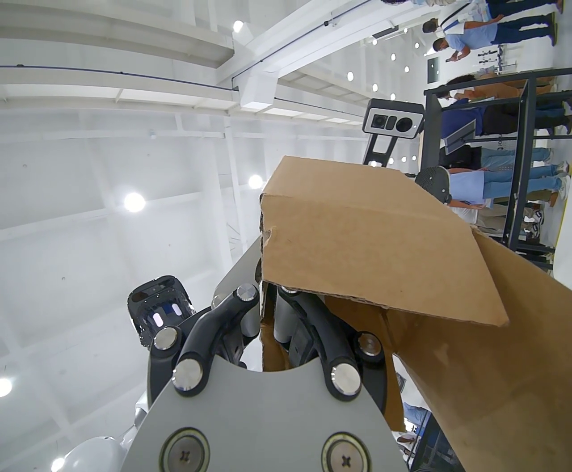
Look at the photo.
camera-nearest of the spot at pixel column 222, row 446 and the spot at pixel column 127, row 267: The spot at pixel column 222, row 446.
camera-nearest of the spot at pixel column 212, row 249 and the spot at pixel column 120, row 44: The spot at pixel column 120, row 44.
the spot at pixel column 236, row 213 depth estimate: 14 feet.
